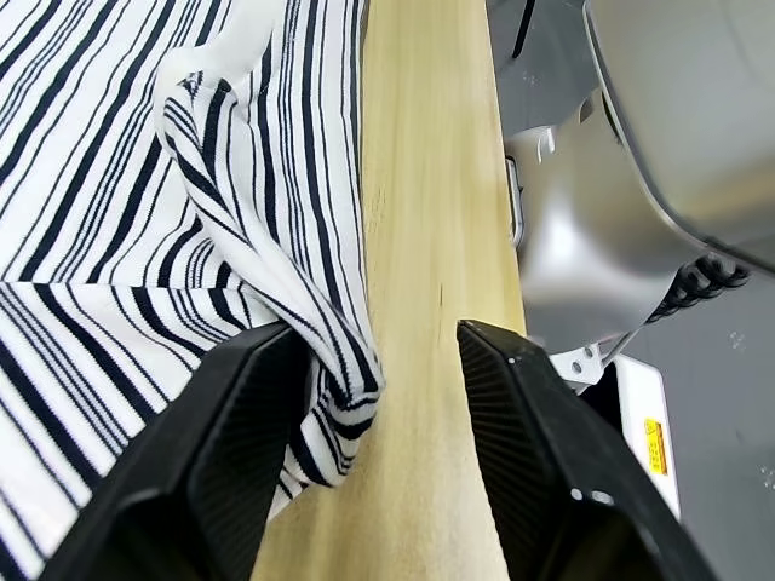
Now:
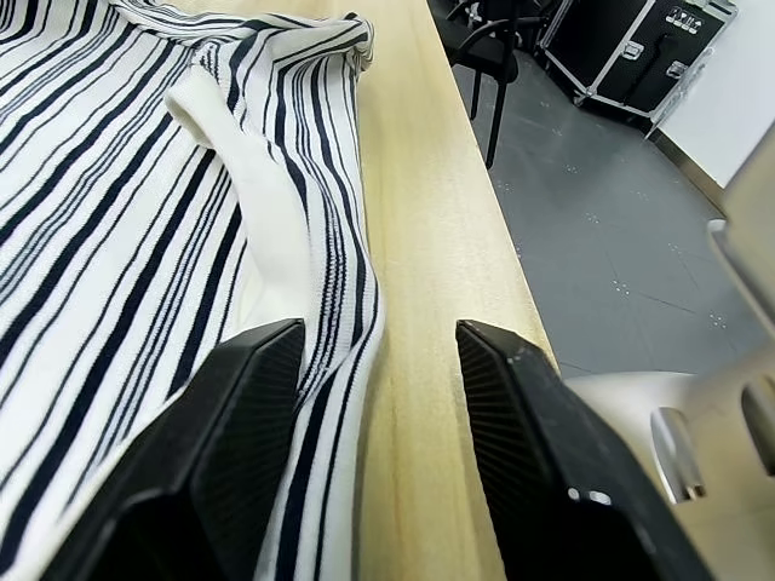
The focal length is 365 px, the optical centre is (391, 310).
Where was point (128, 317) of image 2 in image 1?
moved
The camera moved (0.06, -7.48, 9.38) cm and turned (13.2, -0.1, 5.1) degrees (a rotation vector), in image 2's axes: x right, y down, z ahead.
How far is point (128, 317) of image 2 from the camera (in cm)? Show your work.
Same point in image 1: it moved, so can't triangulate
Estimated depth ≈ 10.1 cm
